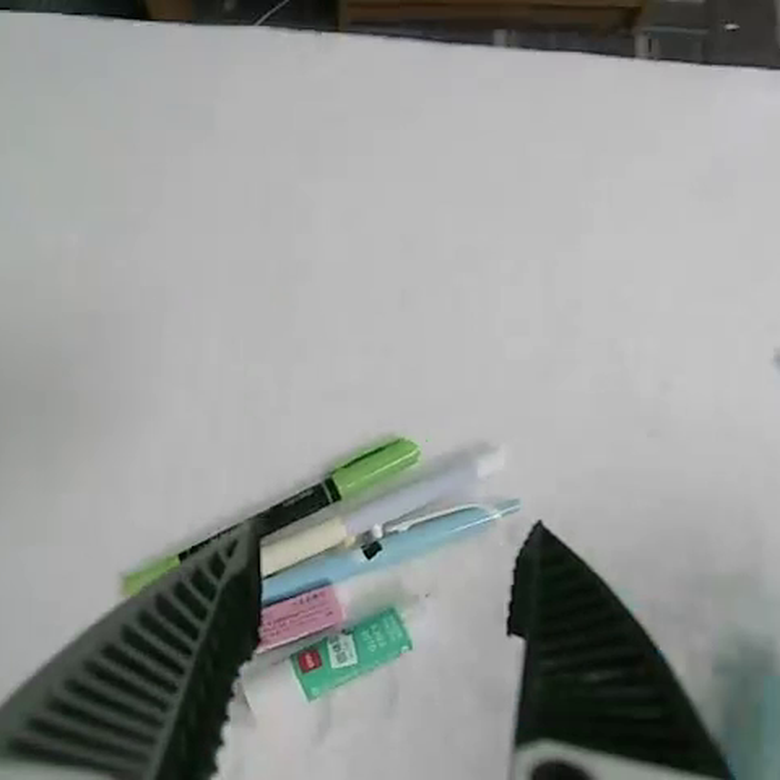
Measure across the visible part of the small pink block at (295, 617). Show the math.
True size ≈ 1.6 cm
Edges: (289, 599), (302, 637)
Size in the image = √((302 − 289)² + (637 − 599)²) = 40 px
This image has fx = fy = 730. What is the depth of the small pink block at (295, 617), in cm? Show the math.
Depth = focal length × true size / size in the image = 730 × 1.6 / 40 = 29.2 cm
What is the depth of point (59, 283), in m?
0.376
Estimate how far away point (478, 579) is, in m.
0.316
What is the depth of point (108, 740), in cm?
8.3
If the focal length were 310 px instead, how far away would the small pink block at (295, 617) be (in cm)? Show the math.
Depth = focal length × true size / size in the image = 310 × 1.6 / 40 = 12.4 cm
